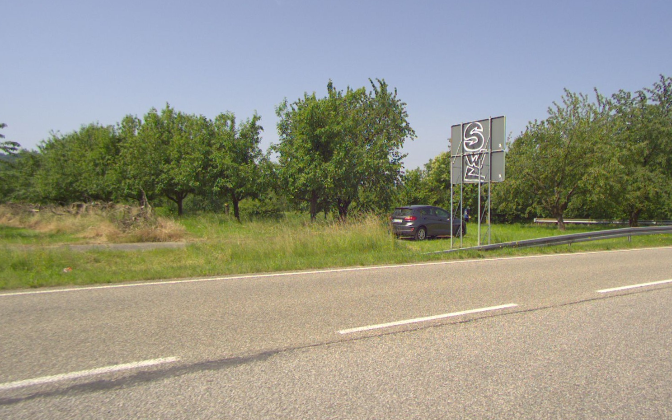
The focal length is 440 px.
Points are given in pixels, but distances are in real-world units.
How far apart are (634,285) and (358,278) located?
503cm

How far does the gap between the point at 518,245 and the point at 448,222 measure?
2.83 m

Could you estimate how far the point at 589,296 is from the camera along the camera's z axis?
7.19 metres

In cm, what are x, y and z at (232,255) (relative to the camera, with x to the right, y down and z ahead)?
(-247, 105, 1068)

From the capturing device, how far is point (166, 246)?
1220 centimetres

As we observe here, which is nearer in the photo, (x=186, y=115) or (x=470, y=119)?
(x=470, y=119)

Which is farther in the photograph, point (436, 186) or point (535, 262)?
point (436, 186)

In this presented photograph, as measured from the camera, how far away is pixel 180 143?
1074 inches

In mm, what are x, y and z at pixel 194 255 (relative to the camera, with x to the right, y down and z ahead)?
(-3495, 1076, 10945)

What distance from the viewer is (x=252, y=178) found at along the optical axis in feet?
67.5

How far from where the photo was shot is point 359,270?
364 inches

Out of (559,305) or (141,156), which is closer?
(559,305)

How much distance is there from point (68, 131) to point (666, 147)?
4494 centimetres

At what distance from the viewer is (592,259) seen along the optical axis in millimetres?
11785

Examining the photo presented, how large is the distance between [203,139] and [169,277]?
1723cm

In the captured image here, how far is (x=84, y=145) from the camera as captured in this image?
105 feet

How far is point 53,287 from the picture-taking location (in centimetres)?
703

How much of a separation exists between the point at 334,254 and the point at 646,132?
27420 mm

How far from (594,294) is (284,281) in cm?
520

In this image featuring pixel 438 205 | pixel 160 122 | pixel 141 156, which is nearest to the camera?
pixel 141 156

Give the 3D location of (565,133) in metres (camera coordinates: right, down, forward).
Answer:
(12.96, -4.20, 25.21)

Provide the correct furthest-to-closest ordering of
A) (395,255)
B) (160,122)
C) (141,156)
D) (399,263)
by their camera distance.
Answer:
1. (160,122)
2. (141,156)
3. (395,255)
4. (399,263)

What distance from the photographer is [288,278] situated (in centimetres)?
815
